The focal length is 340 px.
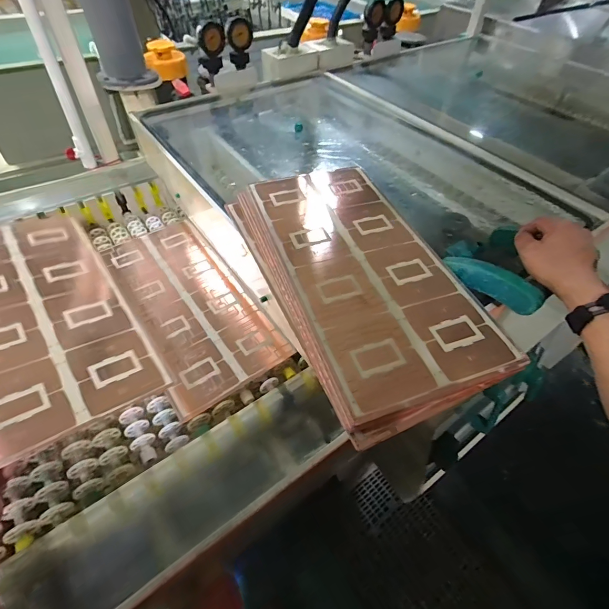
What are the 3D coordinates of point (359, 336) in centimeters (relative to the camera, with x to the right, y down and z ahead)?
(7.4, 4.2, 45.7)

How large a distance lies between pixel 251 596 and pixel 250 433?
37.65 inches

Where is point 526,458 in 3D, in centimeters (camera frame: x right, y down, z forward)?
(88.1, 61.4, 136.8)

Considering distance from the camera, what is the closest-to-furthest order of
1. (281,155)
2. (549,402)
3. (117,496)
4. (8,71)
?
(117,496) < (281,155) < (549,402) < (8,71)

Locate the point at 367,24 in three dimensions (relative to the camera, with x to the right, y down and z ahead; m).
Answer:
(0.221, -0.983, 1.210)

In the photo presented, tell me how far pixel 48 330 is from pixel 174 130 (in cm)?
74.5

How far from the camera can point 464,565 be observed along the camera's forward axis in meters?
1.292

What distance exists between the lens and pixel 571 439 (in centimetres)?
126.9

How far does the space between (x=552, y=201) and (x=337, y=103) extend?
70.6 centimetres

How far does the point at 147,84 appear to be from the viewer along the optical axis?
947 mm

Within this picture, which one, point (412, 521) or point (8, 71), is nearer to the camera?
point (412, 521)

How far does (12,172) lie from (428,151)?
2106mm

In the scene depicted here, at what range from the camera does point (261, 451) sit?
21.22 inches

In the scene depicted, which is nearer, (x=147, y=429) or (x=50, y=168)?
(x=147, y=429)

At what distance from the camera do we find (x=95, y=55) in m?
0.916

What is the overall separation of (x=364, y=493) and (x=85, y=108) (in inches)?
61.68

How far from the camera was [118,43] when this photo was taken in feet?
2.882

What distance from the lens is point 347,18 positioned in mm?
2263

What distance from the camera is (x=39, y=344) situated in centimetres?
50.9

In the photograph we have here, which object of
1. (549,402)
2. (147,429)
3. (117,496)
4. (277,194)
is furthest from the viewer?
(549,402)

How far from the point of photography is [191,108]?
1.010 m

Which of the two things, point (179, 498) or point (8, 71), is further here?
point (8, 71)

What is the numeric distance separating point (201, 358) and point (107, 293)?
20.1cm
